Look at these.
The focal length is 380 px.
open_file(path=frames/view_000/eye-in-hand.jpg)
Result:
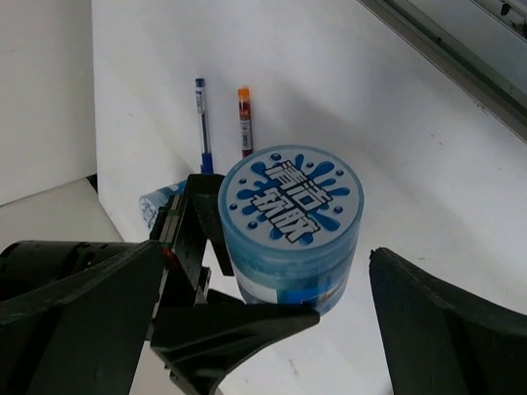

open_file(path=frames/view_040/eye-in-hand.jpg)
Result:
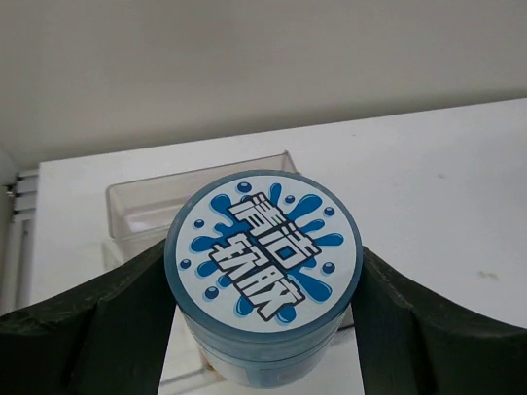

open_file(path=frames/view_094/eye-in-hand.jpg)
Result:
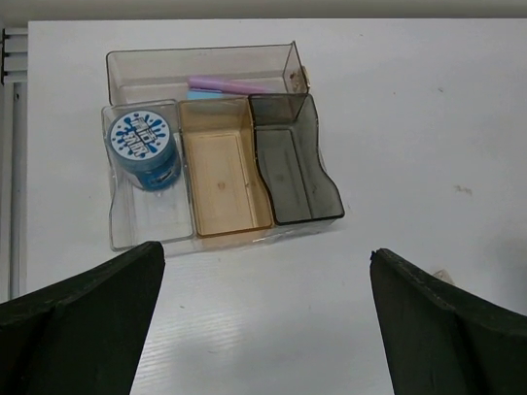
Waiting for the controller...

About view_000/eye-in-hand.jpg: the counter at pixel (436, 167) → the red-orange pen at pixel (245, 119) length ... 0.188 metres
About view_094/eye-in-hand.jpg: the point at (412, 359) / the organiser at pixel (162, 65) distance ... 0.465 metres
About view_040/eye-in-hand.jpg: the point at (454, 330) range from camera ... 0.064 metres
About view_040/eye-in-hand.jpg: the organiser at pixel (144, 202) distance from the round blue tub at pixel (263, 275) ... 0.420 metres
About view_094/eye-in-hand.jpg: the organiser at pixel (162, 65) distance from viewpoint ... 0.482 metres
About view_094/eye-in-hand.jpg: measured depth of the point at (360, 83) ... 0.563 metres
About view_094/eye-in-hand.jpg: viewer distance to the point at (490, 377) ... 0.061 metres
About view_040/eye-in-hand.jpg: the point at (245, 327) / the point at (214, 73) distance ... 0.474 metres
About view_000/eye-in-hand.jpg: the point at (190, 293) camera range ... 0.241 metres
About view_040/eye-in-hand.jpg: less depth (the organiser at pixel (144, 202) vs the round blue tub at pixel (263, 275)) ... the round blue tub
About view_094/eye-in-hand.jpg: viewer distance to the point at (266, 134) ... 0.502 metres
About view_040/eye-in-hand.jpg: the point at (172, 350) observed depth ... 0.400 metres
